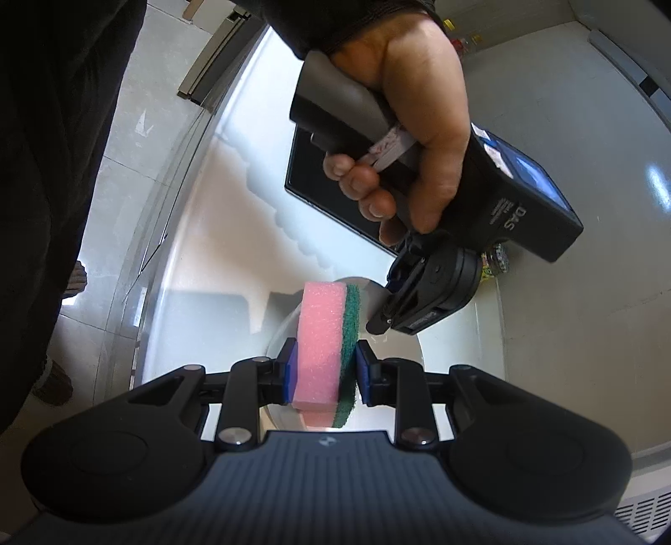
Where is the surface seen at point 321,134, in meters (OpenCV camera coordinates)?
(-0.002, -0.075, 0.162)

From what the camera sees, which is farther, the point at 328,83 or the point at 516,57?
the point at 516,57

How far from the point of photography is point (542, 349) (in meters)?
0.480

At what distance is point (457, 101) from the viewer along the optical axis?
12.1 centimetres

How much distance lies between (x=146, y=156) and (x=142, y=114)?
0.749 feet

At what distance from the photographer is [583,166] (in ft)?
1.635

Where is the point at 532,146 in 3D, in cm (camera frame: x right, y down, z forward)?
(52.2, -31.2, 61.5)

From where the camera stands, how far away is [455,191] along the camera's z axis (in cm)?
14.8

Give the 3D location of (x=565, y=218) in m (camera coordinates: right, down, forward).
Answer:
(0.127, -0.027, 0.129)

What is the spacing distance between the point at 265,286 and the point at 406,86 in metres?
0.196

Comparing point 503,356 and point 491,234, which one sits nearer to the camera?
point 491,234

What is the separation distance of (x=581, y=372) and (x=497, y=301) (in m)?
0.241

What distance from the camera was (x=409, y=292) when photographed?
210 mm

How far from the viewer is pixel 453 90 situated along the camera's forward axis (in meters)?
0.119

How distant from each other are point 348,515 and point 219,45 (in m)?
1.378

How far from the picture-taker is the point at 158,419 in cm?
5.7

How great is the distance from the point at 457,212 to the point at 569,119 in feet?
2.473

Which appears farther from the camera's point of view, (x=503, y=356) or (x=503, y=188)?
(x=503, y=356)

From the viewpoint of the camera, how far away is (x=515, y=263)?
23.04 inches

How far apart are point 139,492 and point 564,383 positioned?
24.99 inches

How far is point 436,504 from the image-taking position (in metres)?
0.037

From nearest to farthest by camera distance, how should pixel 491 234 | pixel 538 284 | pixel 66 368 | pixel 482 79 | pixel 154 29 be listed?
1. pixel 491 234
2. pixel 538 284
3. pixel 66 368
4. pixel 482 79
5. pixel 154 29

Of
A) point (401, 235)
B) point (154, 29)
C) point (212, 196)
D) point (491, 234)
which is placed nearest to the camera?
point (491, 234)
